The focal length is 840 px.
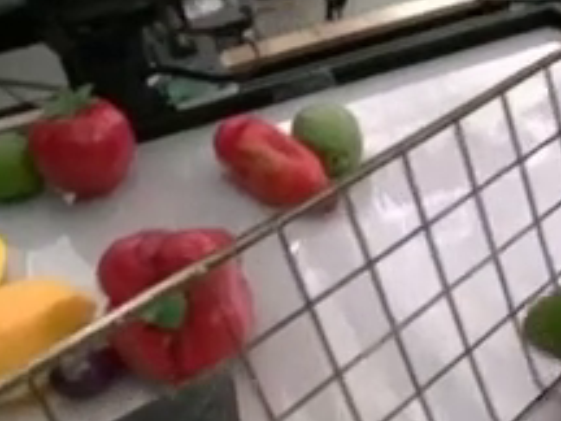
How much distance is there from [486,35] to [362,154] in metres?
0.220

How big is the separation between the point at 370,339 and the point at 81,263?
0.213 metres

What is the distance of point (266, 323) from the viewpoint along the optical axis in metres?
0.439

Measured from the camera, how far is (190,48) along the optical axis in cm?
76.1

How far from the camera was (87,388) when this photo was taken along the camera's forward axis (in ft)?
1.365

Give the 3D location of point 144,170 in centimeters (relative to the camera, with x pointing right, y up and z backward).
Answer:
(-9.6, 2.8, -64.7)

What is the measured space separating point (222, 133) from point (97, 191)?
101mm

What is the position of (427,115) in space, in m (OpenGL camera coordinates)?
(0.108, 0.069, -0.614)

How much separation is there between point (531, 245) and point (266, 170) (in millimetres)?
173

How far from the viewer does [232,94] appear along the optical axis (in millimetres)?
693

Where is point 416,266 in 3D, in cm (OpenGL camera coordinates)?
(7.5, -3.0, -45.2)

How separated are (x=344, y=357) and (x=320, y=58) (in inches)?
15.53

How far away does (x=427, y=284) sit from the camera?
1.419ft

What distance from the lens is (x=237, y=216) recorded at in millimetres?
549

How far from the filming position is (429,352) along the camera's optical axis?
1.267 feet

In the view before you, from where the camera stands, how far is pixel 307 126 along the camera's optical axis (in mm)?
553

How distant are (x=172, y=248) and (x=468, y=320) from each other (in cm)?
14.3

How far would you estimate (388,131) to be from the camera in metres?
0.603
